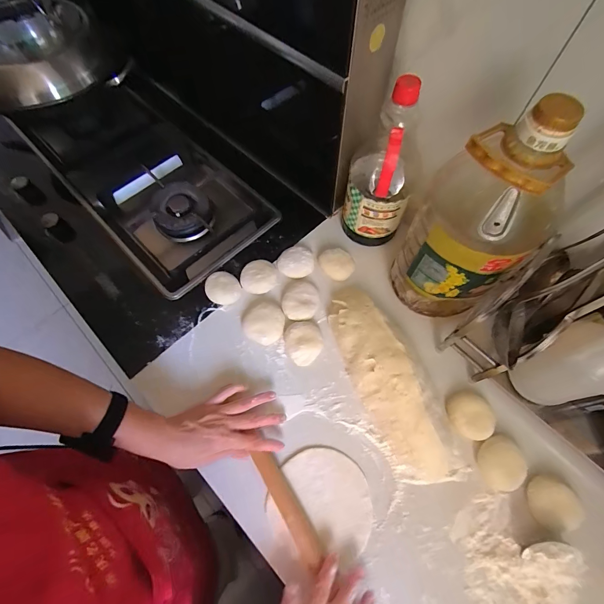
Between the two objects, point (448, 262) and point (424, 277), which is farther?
point (424, 277)

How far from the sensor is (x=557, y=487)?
45.5 cm

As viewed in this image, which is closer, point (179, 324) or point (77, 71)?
point (179, 324)

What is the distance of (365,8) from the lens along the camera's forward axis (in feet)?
1.25

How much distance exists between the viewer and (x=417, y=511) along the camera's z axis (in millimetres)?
466

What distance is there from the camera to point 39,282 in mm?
1628

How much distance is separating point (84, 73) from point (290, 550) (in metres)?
0.92

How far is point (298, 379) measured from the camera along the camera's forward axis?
550 mm

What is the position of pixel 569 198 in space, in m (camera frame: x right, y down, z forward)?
(0.355, -0.137, 0.435)

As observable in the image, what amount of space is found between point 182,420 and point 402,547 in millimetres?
350

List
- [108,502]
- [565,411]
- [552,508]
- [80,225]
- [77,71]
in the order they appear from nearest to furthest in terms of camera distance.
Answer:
[108,502] → [552,508] → [565,411] → [77,71] → [80,225]

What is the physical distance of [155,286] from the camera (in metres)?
0.62

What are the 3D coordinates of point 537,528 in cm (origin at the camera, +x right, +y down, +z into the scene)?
(32.5, 31.3, 45.2)

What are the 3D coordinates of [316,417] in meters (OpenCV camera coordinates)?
(0.023, 0.185, 0.522)

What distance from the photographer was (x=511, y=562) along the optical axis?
43.6 cm

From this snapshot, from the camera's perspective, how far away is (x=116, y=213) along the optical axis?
27.51 inches

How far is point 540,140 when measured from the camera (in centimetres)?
31.4

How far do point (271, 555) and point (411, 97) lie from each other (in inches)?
24.75

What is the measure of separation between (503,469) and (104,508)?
1.753 feet

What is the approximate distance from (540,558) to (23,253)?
2126 millimetres

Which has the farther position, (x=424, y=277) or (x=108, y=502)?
(x=424, y=277)

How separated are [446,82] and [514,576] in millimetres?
670

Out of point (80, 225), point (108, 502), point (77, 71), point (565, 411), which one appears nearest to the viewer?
point (108, 502)
